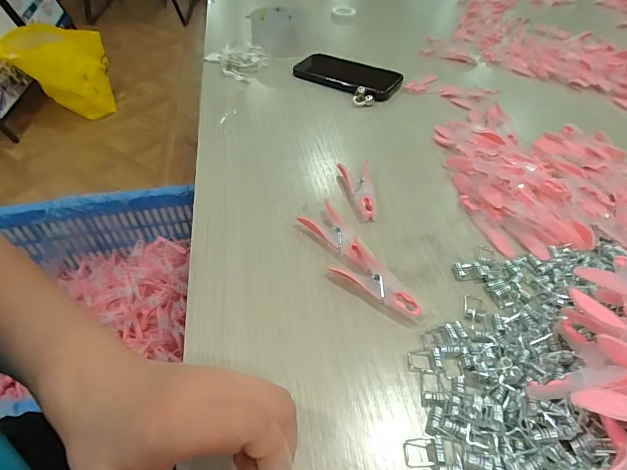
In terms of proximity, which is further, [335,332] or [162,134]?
[162,134]

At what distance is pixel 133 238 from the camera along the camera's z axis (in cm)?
91.9

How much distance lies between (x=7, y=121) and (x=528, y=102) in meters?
1.773

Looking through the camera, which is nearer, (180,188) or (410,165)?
(410,165)

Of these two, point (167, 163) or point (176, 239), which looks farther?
point (167, 163)

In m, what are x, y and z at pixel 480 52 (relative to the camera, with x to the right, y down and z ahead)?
(0.278, -0.303, 0.617)

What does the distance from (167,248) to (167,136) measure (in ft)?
2.211

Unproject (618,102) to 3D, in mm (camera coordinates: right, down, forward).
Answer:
(440, -191, 525)

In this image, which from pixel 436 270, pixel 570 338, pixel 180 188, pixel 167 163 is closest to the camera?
pixel 570 338

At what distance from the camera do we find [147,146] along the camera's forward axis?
1.490 meters

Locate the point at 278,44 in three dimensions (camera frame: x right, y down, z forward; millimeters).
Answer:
(-51, -284, 572)

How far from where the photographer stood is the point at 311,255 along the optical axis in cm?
32.6

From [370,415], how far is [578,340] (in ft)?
0.478

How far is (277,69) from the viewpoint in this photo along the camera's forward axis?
1.771 feet

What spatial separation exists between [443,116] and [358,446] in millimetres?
394

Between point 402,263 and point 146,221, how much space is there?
73.7cm

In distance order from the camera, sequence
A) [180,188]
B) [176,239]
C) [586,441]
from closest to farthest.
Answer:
[586,441]
[180,188]
[176,239]

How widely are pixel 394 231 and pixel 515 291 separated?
0.111 m

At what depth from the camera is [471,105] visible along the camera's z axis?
499mm

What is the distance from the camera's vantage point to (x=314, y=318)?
11.32 inches

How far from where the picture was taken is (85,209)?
2.743 feet

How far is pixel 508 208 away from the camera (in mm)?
345

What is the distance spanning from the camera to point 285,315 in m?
0.290
